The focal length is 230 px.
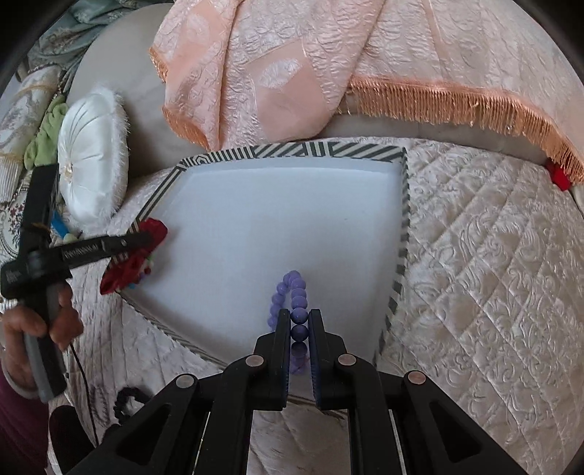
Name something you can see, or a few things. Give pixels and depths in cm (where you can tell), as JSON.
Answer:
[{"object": "pouch", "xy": [137, 256], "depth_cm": 20.3}, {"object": "quilted beige cover", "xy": [493, 274]}, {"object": "black bead bracelet", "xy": [126, 400]}, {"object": "white round cushion", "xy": [91, 157]}, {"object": "purple bead bracelet", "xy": [292, 292]}, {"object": "pink fringed throw", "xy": [329, 66], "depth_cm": 18.3}]

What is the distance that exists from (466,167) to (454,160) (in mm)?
18

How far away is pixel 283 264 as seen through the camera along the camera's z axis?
0.639 ft

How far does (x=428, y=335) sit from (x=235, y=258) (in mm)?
181

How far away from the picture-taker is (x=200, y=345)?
0.578 ft

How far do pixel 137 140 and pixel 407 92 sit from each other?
57.5cm

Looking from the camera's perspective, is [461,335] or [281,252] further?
[281,252]

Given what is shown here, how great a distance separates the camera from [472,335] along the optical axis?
4.70 inches

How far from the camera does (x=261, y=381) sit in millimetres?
72

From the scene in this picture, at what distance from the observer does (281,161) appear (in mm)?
262

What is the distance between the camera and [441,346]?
0.125 meters

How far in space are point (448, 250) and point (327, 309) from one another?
4.51 inches

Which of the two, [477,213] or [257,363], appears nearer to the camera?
[257,363]

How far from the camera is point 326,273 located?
17.9cm

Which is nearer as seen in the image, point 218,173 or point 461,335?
point 461,335

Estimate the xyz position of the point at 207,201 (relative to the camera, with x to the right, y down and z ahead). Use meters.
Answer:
(-0.115, -0.078, 0.280)

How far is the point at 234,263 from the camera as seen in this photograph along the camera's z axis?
21.0cm

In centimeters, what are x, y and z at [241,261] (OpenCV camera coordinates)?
(-4.9, 0.2, 20.9)
